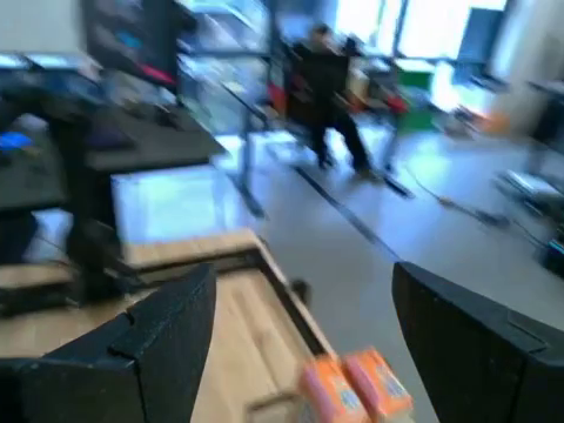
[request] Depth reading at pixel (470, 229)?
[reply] 3.0 m.
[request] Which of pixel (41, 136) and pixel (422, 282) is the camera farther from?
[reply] Pixel (41, 136).
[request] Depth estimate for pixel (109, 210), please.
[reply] 1.0 m.
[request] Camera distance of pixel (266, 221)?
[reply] 2.8 m.
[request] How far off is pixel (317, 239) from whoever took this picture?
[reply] 2.7 m.
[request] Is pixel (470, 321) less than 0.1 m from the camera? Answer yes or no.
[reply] Yes.
